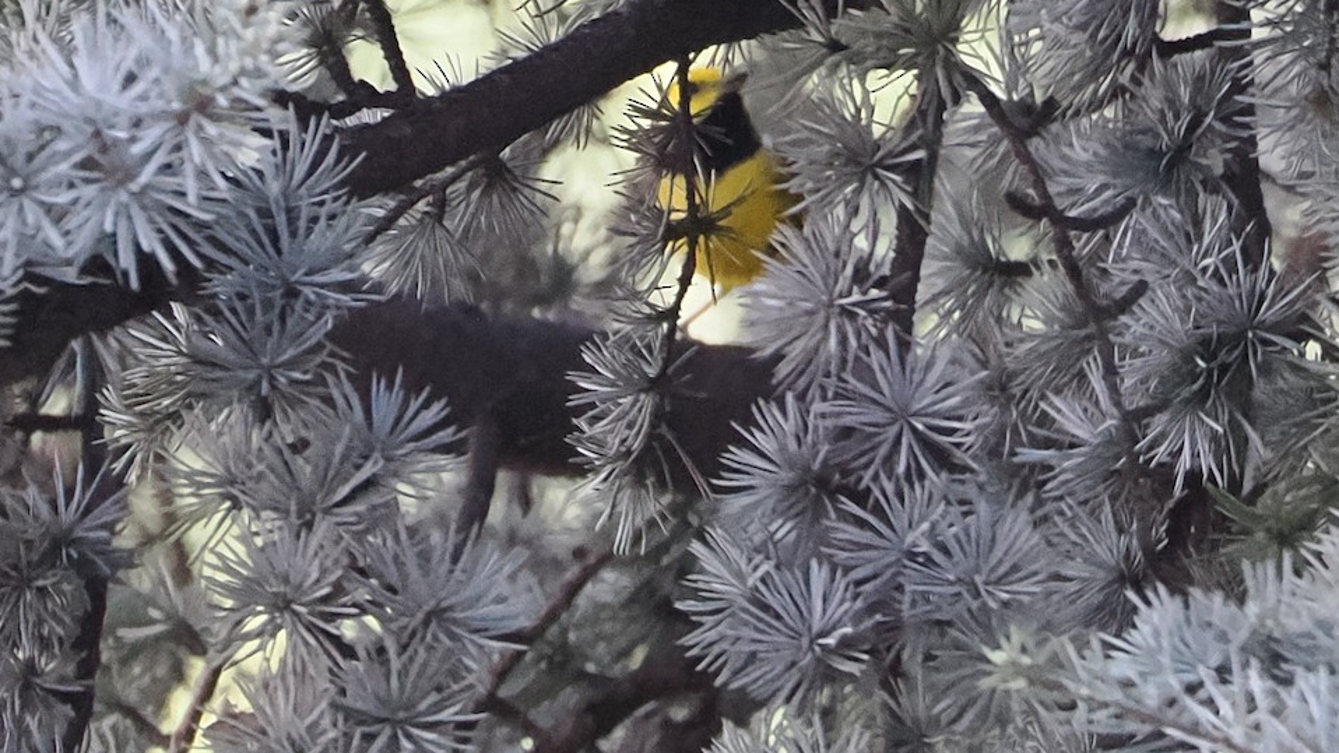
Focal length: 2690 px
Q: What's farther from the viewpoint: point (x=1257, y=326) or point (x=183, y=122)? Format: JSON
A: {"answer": "point (x=1257, y=326)"}
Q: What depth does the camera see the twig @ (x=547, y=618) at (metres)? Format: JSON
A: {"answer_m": 1.47}
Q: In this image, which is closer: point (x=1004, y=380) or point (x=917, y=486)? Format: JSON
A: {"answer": "point (x=917, y=486)"}
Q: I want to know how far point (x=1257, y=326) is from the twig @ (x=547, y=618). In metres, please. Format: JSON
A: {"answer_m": 0.46}
